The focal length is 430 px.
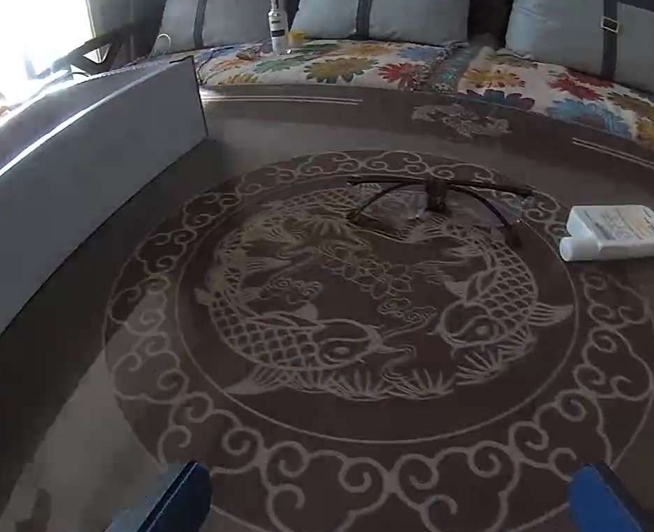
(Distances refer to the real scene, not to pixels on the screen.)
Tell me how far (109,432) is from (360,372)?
0.445 feet

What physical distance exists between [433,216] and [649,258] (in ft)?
0.543

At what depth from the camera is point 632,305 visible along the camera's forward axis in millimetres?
217

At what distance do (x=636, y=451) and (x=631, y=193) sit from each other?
267mm

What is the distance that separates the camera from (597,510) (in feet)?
0.249

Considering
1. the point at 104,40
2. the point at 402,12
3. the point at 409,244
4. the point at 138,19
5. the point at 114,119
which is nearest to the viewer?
the point at 409,244

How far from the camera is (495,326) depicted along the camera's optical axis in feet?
0.711

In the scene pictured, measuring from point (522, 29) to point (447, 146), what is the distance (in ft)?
2.848

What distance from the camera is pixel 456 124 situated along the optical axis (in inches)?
16.98

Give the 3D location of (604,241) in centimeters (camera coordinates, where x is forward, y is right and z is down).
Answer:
(24.0, 17.9, -2.3)

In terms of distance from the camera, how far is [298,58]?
1017 millimetres

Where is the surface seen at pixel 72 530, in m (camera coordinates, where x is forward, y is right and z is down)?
(0.150, -0.129, 0.116)

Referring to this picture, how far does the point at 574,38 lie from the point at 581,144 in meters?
0.756

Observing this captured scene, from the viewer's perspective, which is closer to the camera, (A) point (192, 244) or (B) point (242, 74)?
(A) point (192, 244)

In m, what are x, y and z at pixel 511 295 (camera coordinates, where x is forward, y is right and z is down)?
(0.233, 0.106, 0.015)

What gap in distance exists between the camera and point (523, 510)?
140 mm

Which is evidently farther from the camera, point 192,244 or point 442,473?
point 192,244

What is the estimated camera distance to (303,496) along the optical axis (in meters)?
0.159

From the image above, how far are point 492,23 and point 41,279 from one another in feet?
4.110

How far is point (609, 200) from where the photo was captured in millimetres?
309

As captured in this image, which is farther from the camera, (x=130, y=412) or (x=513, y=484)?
(x=130, y=412)

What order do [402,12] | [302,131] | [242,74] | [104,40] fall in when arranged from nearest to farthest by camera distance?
1. [302,131]
2. [242,74]
3. [402,12]
4. [104,40]

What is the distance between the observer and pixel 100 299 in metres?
0.273
